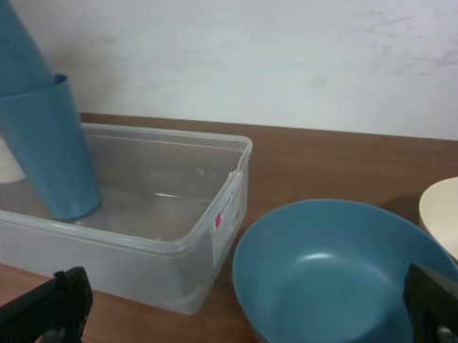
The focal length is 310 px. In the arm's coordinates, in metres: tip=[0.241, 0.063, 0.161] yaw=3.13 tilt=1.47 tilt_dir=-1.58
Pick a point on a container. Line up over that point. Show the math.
Container: at (150, 243)
Spot straight below the gripper: below the image
Gap right in the image ≈ -0.069 m
Gap up in the image ≈ 0.103 m
Image right, in the arm's axes = (cos(yaw), sin(yaw)) = (cos(3.13), sin(3.13)) = (-1.000, 0.012)
Image up, in the arm's axes = (-sin(yaw), cos(yaw)) = (-0.012, -1.000)
Move = gap right · image right + gap up · image up = -0.069 · (-1.000, 0.012) + 0.103 · (-0.012, -1.000) = (0.068, -0.104) m
New position = tip + move = (0.241, 0.063) + (0.068, -0.104) = (0.309, -0.041) m
Distance to move = √(0.068² + (-0.104)²) = 0.124 m
Lined up before the move (within 0.02 m)? 0.124 ≥ 0.02, so no
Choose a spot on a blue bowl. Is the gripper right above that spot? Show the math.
Blue bowl: at (328, 252)
Spot straight below the gripper: below the image
Gap right in the image ≈ 0.081 m
Gap up in the image ≈ 0.164 m
Image right, in the arm's axes = (cos(yaw), sin(yaw)) = (cos(3.13), sin(3.13)) = (-1.000, 0.012)
Image up, in the arm's axes = (-sin(yaw), cos(yaw)) = (-0.012, -1.000)
Move = gap right · image right + gap up · image up = 0.081 · (-1.000, 0.012) + 0.164 · (-0.012, -1.000) = (-0.083, -0.163) m
New position = tip + move = (0.241, 0.063) + (-0.083, -0.163) = (0.158, -0.100) m
Distance to move = √((-0.083)² + (-0.163)²) = 0.183 m
Lined up (within 0.02 m)? 0.183 ≥ 0.02, so no
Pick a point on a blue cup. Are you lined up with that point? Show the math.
Blue cup: at (35, 115)
Spot straight below the gripper: below the image
Gap right in the image ≈ -0.217 m
Gap up in the image ≈ 0.241 m
Image right, in the arm's axes = (cos(yaw), sin(yaw)) = (cos(3.13), sin(3.13)) = (-1.000, 0.012)
Image up, in the arm's axes = (-sin(yaw), cos(yaw)) = (-0.012, -1.000)
Move = gap right · image right + gap up · image up = -0.217 · (-1.000, 0.012) + 0.241 · (-0.012, -1.000) = (0.214, -0.244) m
New position = tip + move = (0.241, 0.063) + (0.214, -0.244) = (0.455, -0.181) m
Distance to move = √(0.214² + (-0.244)²) = 0.325 m
Lined up (within 0.02 m)? 0.325 ≥ 0.02, so no
